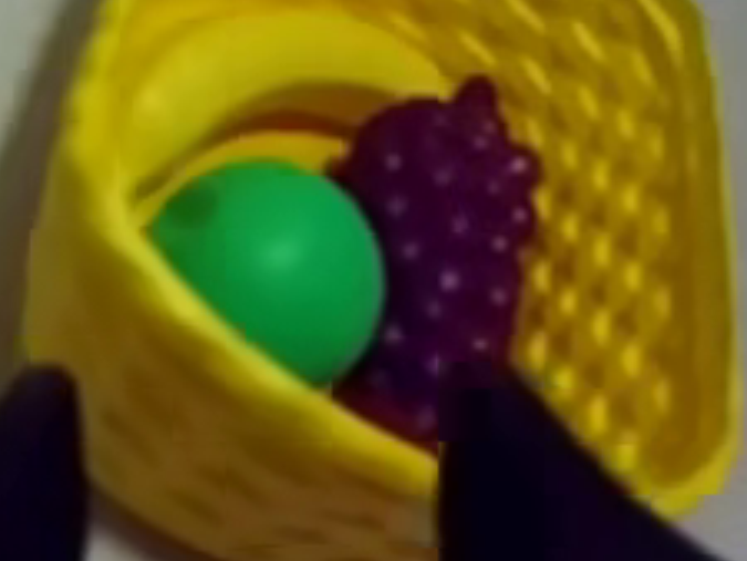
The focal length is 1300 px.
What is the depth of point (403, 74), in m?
0.403
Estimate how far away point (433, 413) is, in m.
0.338
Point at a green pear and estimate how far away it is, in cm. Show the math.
Pixel: (270, 267)
Edges: (200, 173), (369, 342)
Size in the image = √((369 - 200)² + (342 - 173)²) = 239 px
True size ≈ 6.0 cm
Depth = focal length · true size / size in the image = 1300 · 6.0 / 239 = 32.6 cm
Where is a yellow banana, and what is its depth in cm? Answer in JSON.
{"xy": [277, 68], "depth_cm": 37.9}
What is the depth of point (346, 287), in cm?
31.6
